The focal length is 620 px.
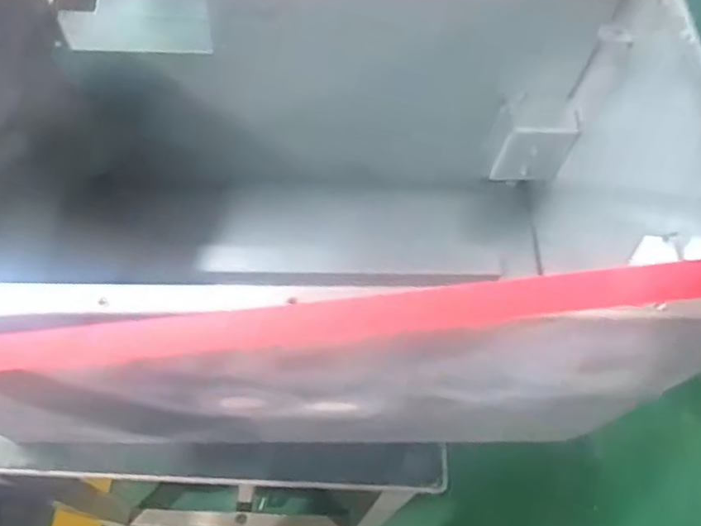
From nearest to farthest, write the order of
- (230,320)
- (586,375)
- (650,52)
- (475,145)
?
1. (230,320)
2. (586,375)
3. (650,52)
4. (475,145)

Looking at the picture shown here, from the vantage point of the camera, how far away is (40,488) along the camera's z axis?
835mm

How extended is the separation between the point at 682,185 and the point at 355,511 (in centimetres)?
89.8

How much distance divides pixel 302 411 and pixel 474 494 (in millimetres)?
914

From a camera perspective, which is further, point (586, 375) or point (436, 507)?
point (436, 507)

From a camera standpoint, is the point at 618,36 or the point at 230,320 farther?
the point at 618,36

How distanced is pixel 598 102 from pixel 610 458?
0.94 metres

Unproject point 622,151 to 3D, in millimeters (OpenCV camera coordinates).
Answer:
(228, -93, 542)

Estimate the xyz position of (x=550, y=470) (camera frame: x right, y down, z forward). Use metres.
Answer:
(0.404, 0.423, 1.282)

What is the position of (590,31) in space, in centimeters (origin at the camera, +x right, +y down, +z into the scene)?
(20.5, -19.8, 55.1)

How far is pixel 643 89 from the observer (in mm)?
498

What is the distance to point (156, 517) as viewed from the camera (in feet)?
3.53

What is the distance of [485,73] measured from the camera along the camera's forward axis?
0.64 m

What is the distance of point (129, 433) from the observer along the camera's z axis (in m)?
0.56

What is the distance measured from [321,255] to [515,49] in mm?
343

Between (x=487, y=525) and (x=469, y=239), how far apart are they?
74.3cm

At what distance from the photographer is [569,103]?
0.62m

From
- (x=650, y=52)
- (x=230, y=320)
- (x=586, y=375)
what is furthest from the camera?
(x=650, y=52)

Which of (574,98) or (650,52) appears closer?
(650,52)

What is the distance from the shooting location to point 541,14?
559 mm

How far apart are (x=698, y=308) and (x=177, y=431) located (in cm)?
42.3

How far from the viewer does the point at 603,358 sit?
38.5cm

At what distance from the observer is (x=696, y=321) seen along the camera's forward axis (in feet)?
1.10
